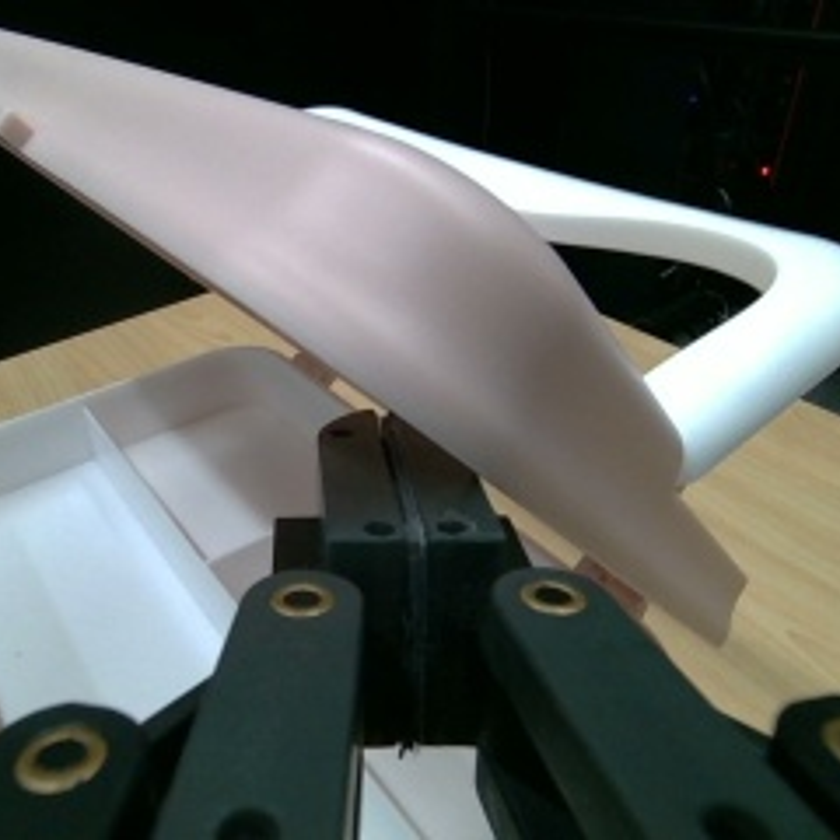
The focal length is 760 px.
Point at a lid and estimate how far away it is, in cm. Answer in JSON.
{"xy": [488, 316], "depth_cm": 7.9}
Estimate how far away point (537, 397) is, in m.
0.08
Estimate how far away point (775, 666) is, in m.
0.33
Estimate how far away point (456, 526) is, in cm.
8.1
